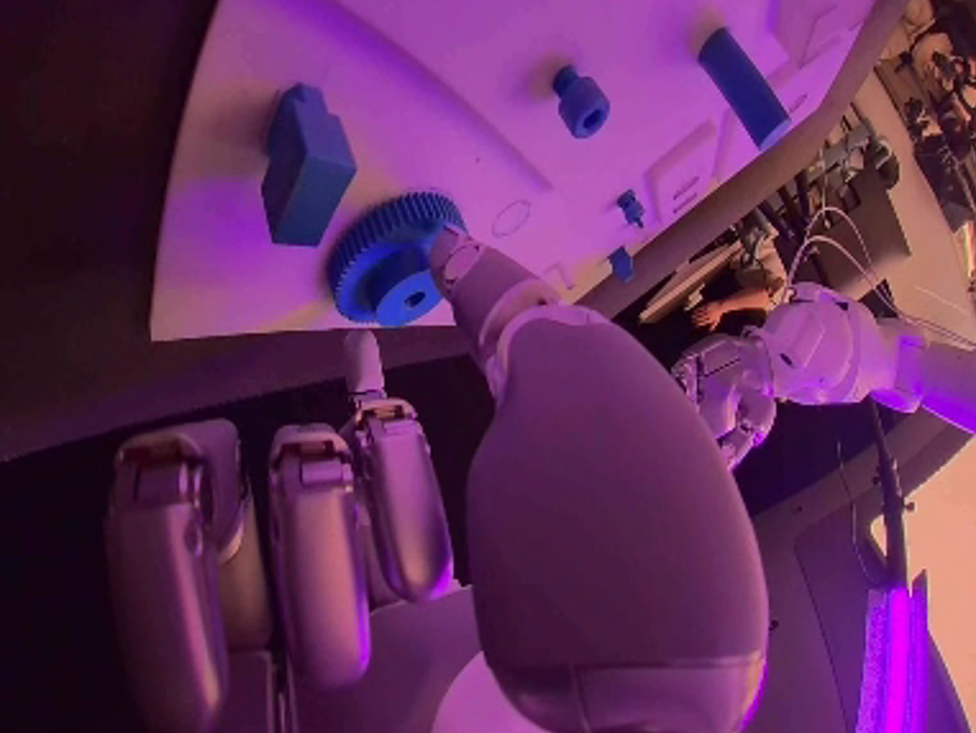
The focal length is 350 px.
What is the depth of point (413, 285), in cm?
13.1
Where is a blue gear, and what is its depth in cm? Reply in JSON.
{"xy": [380, 270], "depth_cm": 12.8}
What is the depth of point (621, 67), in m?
0.09
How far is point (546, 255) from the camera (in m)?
0.23
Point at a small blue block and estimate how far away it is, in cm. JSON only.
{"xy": [311, 167], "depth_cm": 5.9}
